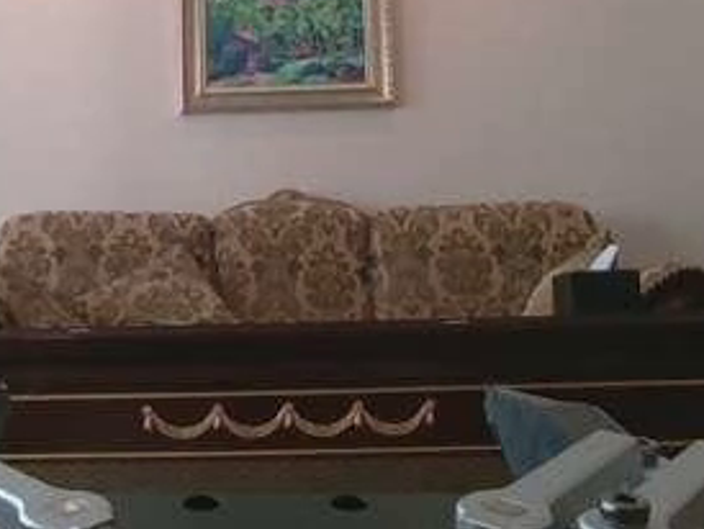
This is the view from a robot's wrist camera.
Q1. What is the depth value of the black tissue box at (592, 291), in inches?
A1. Maybe 72.4 in.

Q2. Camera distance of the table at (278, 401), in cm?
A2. Close to 160.1 cm.

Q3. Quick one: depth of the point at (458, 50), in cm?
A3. Approximately 383.8 cm.

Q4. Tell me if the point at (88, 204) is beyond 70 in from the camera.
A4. yes

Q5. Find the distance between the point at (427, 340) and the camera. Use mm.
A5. 1608 mm, roughly.

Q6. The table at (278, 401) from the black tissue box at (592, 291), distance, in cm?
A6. The distance is about 60.5 cm.

